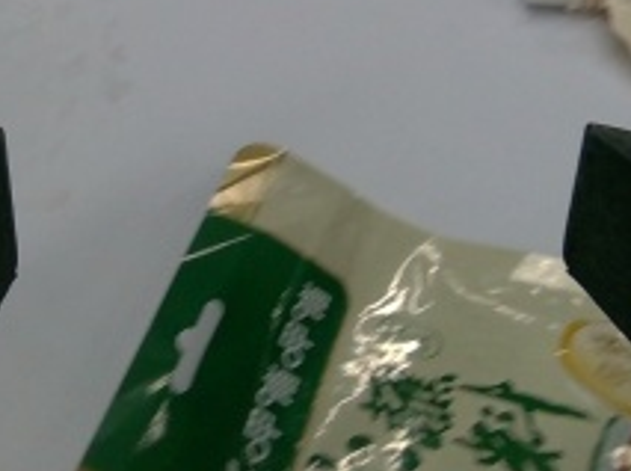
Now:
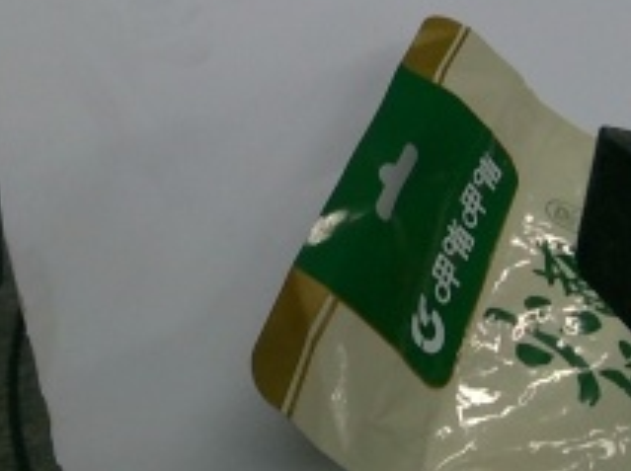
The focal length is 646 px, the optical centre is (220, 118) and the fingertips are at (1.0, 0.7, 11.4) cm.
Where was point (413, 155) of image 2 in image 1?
[218, 311]
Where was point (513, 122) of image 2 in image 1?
[342, 239]
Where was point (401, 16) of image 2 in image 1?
[238, 129]
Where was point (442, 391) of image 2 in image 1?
out of view
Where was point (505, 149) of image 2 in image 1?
[331, 272]
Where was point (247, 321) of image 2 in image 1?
out of view
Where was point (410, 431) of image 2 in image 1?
out of view
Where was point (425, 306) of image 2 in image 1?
[237, 469]
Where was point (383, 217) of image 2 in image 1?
[180, 390]
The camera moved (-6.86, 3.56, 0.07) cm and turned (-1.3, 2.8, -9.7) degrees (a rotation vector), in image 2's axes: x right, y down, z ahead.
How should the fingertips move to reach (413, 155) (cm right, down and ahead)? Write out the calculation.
Same point in image 1: (218, 311)
Lens distortion: small
With the camera's turn undone = (218, 311) rotated by (1.3, -2.8, 9.7) degrees = (156, 290)
Shift in x = 156 - 413 = -257 px
Pixels from centre = 156 - 220 = -64 px
Depth = (focal length · move right - pixels from centre · move ahead) / shift = (646 · (-6.86) - (-64) · 0.07) / (-257) = (-4431.56 - (-4.48)) / (-257) = -4427.08 / (-257) = 17.2 cm
Right of the camera = (x - centre x) · depth / focal length = (413 - 220) · 17.2 / 646 = 5.1 cm
Down from the camera = (y - centre y) · depth / focal length = (155 - 118) · 17.2 / 646 = 1.0 cm
Offset = (right, down, depth) - fingertips = (5.1, 1.0, 17.2) - (1.0, 0.7, 11.4) = (4.1, 0.3, 5.8) cm
Would the fingertips close on that exact spot? no
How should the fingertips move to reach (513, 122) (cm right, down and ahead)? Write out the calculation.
Same point in image 1: (342, 239)
Lens distortion: small
With the camera's turn undone = (342, 239) rotated by (1.3, -2.8, 9.7) degrees = (289, 239)
Shift in x = 289 - 513 = -224 px
Pixels from centre = 289 - 220 = 69 px
Depth = (focal length · move right - pixels from centre · move ahead) / shift = (646 · (-6.86) - 69 · 0.07) / (-224) = (-4431.56 - 4.83) / (-224) = -4436.39 / (-224) = 19.8 cm
Right of the camera = (x - centre x) · depth / focal length = (513 - 220) · 19.8 / 646 = 9.0 cm
Down from the camera = (y - centre y) · depth / focal length = (122 - 118) · 19.8 / 646 = 0.1 cm
Offset = (right, down, depth) - fingertips = (9.0, 0.1, 19.8) - (1.0, 0.7, 11.4) = (8.0, -0.6, 8.4) cm
Would the fingertips close on that exact spot? no
